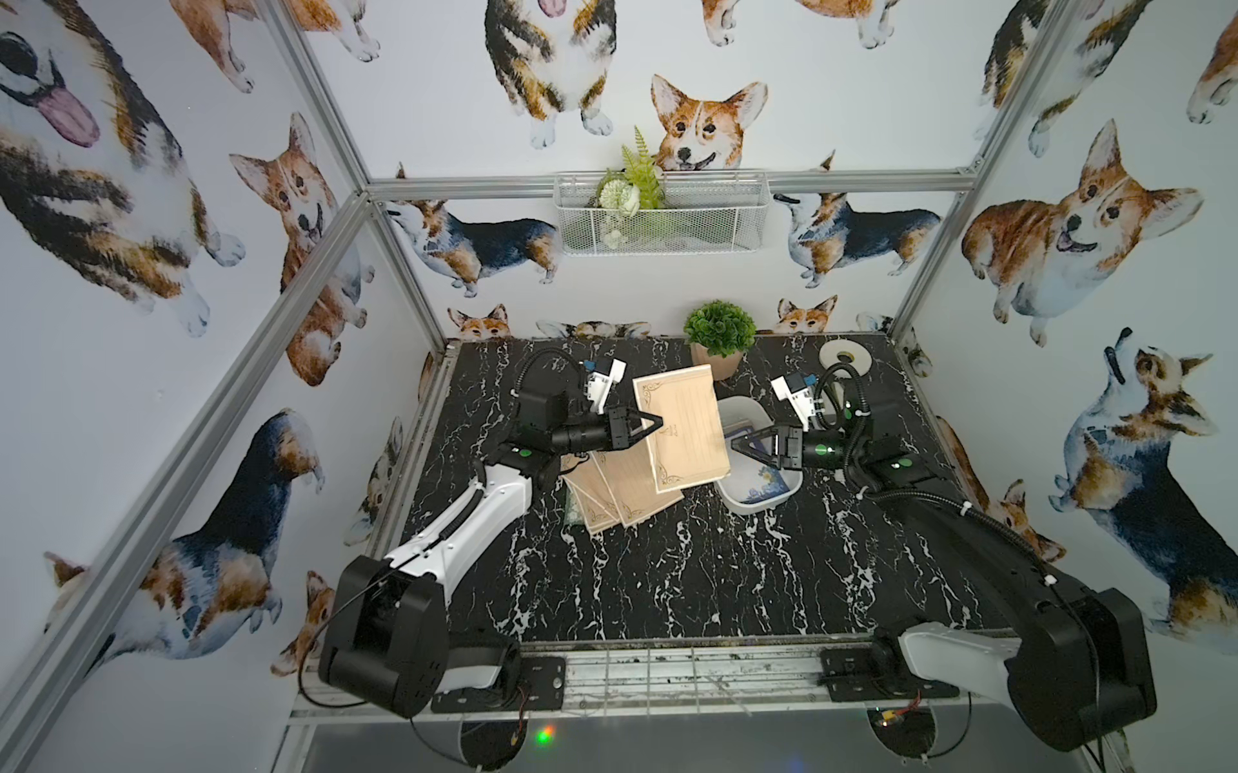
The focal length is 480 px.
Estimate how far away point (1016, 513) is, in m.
0.899
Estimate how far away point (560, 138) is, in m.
0.887
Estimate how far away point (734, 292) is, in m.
1.172
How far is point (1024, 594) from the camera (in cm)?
44.5
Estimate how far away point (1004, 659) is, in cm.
49.2
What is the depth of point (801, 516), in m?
0.933
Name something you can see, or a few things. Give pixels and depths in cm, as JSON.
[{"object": "artificial fern and flower", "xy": [624, 192], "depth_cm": 83.1}]
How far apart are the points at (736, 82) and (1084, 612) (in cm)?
86.2
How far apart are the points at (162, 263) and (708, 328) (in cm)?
82.7
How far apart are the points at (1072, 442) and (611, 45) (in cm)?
98.4
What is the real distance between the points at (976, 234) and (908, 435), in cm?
43.8
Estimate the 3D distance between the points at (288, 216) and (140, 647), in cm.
59.1
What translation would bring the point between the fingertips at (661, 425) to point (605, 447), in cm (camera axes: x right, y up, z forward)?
-8.5, -2.7, -5.6
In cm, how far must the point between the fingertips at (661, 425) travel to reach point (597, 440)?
11.7
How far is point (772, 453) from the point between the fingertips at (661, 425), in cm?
18.0
